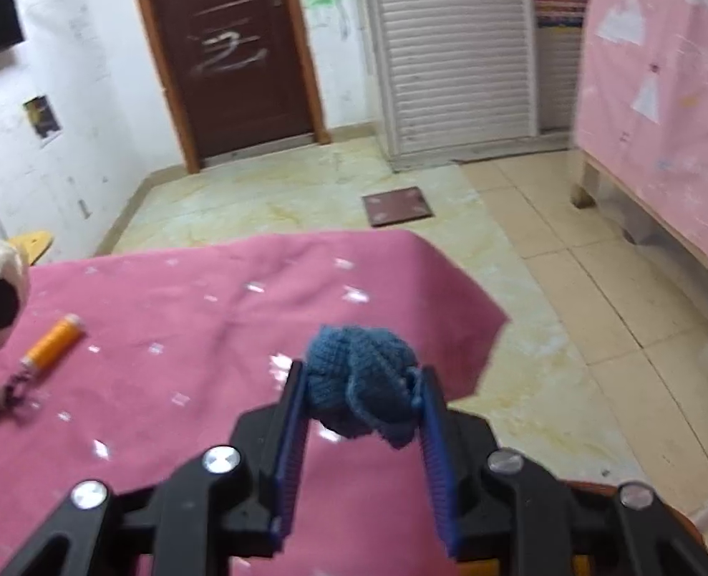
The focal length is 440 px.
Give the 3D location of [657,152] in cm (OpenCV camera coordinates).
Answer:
(89.8, -39.6, 103.4)

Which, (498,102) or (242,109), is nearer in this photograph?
(498,102)

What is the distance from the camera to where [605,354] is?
106.8cm

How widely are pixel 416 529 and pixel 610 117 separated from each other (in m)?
1.49

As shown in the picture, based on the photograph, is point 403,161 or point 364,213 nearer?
point 364,213

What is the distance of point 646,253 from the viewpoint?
50.88 inches

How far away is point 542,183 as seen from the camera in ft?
5.92

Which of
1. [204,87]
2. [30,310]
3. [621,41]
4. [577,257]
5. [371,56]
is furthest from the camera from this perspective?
[204,87]

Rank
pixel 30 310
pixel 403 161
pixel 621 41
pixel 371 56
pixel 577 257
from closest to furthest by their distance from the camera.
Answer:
pixel 30 310 < pixel 621 41 < pixel 577 257 < pixel 371 56 < pixel 403 161

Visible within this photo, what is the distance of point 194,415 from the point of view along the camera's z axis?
0.21 m

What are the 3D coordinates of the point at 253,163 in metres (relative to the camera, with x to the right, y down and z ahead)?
(-0.602, -0.736, 2.508)

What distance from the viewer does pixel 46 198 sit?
1516 millimetres

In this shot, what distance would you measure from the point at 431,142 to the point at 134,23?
71.66 inches

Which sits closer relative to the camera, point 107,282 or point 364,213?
point 107,282

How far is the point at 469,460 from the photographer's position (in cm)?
8.3

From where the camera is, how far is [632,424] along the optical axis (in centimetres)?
88.8

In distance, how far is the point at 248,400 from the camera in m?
0.22

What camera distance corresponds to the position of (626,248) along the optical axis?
4.508ft

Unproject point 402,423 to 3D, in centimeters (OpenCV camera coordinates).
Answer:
(1.2, 3.3, 10.4)

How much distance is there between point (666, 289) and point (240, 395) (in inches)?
56.87

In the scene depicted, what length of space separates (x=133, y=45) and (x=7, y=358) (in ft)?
8.20

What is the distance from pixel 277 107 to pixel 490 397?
2.11 m

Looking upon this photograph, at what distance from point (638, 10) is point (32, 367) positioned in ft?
5.20
